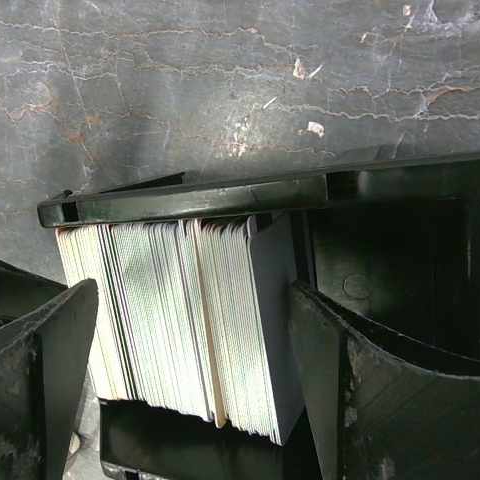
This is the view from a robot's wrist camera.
### how much do we shift the wrist sideways to center the fingers on the credit cards @ x=177, y=321
[inches]
left by 0.2

### What's the distance from my viewpoint to the black tray @ x=278, y=188, in inches? Just the number.
3.9

### How far must I translate sideways so my jaws align with the black tray @ x=278, y=188, in inches?
right by 0.9

